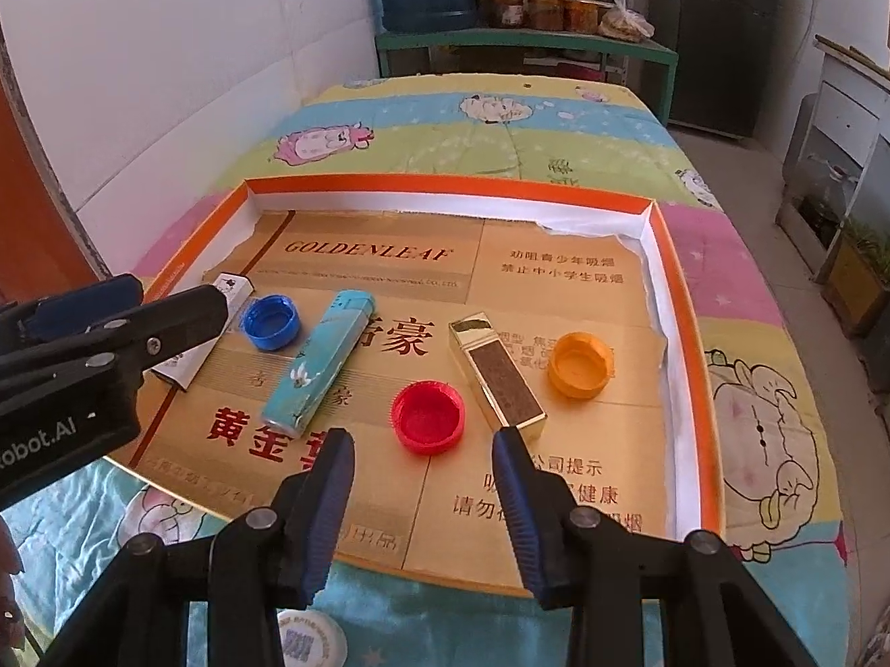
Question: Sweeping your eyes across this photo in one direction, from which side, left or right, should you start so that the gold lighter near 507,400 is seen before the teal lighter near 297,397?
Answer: right

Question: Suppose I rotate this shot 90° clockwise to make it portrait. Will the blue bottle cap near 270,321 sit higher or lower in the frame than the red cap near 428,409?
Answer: higher

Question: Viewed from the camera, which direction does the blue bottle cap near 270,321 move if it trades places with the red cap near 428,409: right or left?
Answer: right

